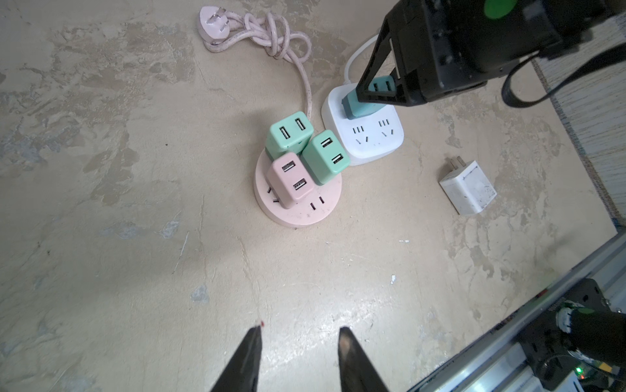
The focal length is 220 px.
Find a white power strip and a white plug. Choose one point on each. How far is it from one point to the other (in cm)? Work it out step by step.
White power strip: pixel (370, 135), depth ≈ 28.2 cm
White plug: pixel (468, 188), depth ≈ 30.5 cm
Offset across the image ≈ 15.8 cm
Depth offset = 30.5 - 28.2 = 2.3 cm
Straight-line distance = √(offset across the image² + depth offset²) = √(15.8² + 2.3²) = 16.0 cm
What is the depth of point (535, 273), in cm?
34.4
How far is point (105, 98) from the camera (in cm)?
24.0
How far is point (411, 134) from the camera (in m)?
0.34
